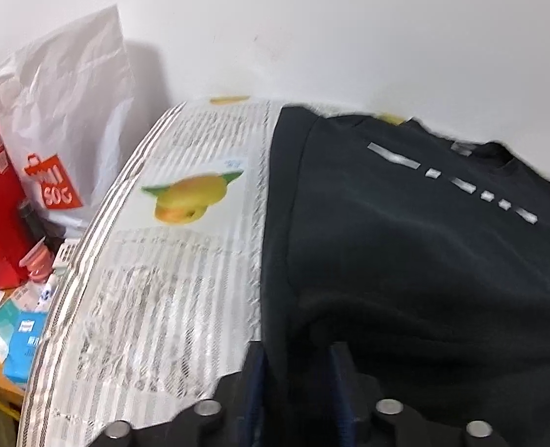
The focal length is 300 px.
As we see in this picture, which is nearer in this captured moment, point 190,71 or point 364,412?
point 364,412

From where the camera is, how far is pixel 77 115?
30.3 cm

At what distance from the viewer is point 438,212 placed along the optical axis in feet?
0.750

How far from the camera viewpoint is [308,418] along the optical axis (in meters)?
0.111

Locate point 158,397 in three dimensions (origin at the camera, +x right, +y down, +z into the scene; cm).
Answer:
(-6.0, 8.3, 12.3)

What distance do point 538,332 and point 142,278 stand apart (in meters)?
0.278

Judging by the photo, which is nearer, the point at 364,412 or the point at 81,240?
the point at 364,412

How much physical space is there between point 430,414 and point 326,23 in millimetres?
445

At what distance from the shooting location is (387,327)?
144 millimetres

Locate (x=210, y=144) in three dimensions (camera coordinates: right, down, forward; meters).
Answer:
(-0.067, -0.084, 0.304)

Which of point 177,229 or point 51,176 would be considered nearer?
point 177,229

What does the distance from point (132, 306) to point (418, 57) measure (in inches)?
18.55

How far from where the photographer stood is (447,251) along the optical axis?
0.179m

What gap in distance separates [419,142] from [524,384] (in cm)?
28.1

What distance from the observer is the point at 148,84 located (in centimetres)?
39.9

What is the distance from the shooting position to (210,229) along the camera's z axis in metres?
0.210

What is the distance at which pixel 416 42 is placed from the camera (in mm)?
355
